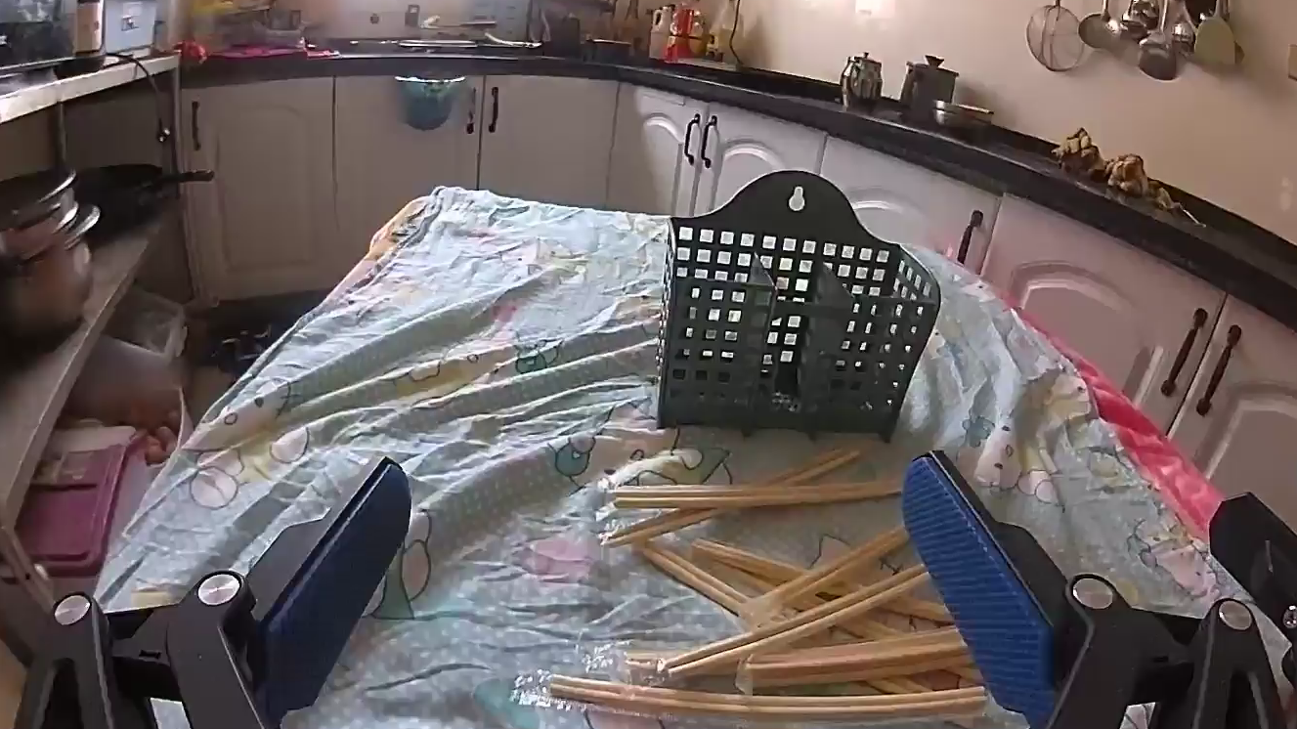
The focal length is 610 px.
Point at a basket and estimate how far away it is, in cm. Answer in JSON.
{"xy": [796, 321], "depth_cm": 37.6}
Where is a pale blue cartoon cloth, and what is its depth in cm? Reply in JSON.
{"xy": [492, 353], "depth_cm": 43.5}
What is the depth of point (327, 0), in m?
1.617
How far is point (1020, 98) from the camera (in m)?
1.196
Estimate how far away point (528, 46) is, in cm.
186.7
